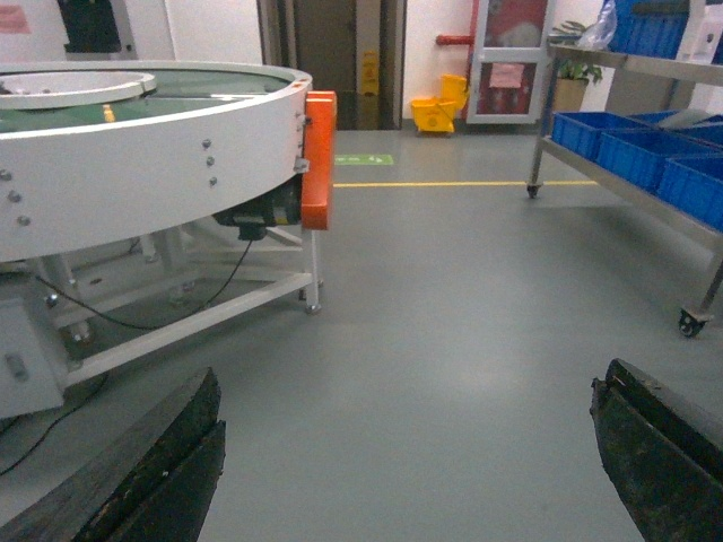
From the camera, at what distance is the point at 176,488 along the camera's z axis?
80 millimetres

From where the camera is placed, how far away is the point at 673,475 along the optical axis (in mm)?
79

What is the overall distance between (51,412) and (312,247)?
3.127 ft

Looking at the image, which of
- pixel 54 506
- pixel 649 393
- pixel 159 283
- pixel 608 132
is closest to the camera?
pixel 54 506

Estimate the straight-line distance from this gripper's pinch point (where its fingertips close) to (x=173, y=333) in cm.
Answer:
146.3

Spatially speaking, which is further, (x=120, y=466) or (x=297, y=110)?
(x=297, y=110)

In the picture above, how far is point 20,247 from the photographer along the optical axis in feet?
2.985

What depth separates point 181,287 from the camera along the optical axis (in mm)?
1820

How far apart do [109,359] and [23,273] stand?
1.061 ft

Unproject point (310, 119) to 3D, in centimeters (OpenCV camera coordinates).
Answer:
(-18.9, -50.5, 140.8)

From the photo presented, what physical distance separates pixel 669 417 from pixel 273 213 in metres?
1.437

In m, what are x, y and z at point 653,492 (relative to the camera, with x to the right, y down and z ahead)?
(0.054, 0.040, 0.086)

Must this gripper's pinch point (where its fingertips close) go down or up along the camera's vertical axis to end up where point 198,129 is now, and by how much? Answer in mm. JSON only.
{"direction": "up", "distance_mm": 371}

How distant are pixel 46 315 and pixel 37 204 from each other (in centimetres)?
38.8

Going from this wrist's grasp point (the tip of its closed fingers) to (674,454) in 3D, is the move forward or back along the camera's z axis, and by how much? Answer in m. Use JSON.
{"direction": "back", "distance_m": 0.022}

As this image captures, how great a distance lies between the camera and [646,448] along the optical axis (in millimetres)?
86

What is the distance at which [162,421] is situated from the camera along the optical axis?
3.10 inches

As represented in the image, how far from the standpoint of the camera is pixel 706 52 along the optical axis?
177.7 centimetres

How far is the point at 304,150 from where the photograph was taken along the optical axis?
1427mm

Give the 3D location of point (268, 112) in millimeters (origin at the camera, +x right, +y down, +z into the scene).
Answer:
(-271, -448, 1199)

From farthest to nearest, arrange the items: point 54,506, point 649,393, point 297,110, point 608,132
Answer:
point 608,132
point 297,110
point 649,393
point 54,506

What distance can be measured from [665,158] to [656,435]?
214.3 centimetres

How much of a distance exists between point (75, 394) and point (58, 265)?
42.1 cm

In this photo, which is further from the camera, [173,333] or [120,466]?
[173,333]

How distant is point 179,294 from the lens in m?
1.788

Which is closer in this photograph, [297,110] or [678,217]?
[297,110]

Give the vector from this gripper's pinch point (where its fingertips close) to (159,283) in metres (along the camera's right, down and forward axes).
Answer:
(-0.793, -0.015, 1.592)
